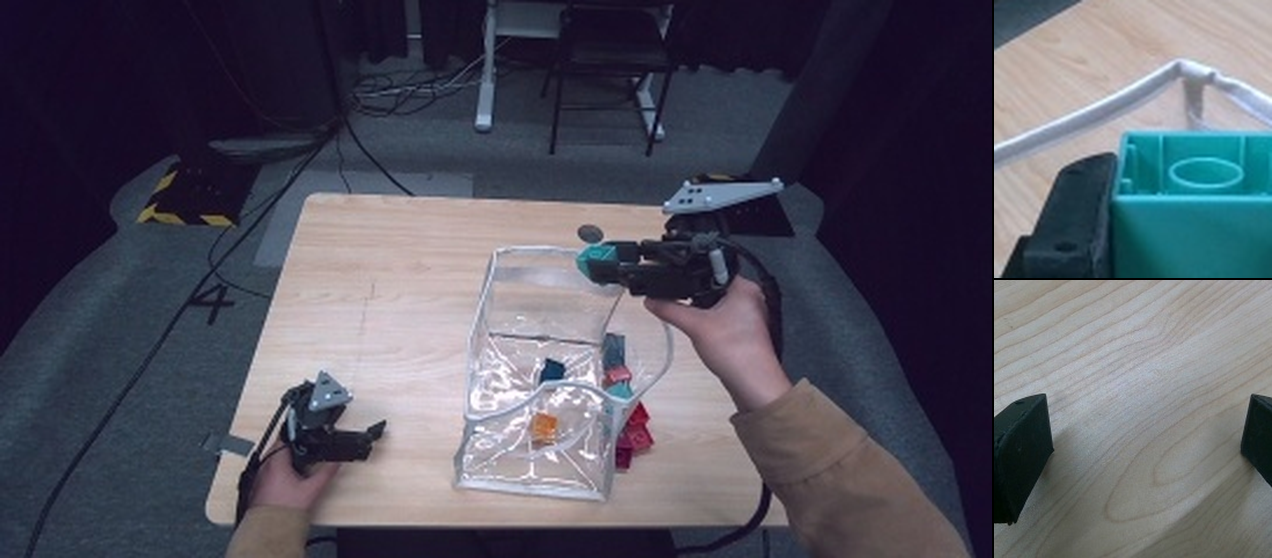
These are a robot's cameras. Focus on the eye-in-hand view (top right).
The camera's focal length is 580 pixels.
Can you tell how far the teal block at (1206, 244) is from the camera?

86mm.

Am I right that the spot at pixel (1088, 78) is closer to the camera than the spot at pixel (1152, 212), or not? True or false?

False.

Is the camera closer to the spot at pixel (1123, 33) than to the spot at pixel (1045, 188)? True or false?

False.

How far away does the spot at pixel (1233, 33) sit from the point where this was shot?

578mm.

